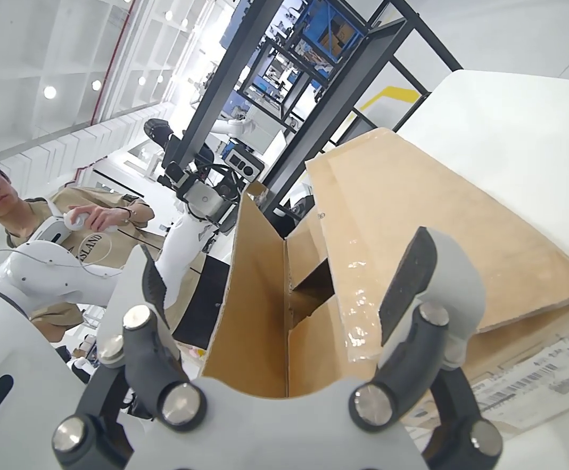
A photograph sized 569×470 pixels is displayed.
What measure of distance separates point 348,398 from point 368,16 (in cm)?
457.9

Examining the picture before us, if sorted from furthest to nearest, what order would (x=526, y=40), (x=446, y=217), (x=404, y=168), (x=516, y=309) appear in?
(x=526, y=40) → (x=404, y=168) → (x=446, y=217) → (x=516, y=309)

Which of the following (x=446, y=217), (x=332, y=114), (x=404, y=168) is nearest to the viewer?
(x=446, y=217)

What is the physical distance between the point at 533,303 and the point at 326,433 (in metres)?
0.129

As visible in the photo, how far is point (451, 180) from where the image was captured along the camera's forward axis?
0.201 metres

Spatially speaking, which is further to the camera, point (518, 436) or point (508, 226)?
point (518, 436)

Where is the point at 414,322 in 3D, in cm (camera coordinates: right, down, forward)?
(3.4, 2.3, 6.6)

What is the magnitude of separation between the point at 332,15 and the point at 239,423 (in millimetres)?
4271

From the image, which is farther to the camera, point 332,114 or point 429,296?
point 332,114

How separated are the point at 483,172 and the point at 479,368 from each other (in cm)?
32.4

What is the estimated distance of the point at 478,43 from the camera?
4.190 ft

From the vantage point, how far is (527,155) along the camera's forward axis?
0.993ft

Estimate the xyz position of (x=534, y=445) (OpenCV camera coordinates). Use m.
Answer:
(0.211, 0.180, 0.199)

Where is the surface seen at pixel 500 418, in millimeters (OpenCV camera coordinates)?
(162, 139, 184)

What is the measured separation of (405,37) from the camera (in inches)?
24.13

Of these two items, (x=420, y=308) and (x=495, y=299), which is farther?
(x=495, y=299)

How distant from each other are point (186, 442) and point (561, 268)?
6.79 inches

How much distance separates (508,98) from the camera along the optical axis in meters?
0.360

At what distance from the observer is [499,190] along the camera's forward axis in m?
0.321

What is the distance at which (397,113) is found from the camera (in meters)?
1.599

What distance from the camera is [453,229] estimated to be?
17.6 cm

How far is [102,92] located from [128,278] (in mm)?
6513

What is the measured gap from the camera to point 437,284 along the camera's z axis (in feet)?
0.231
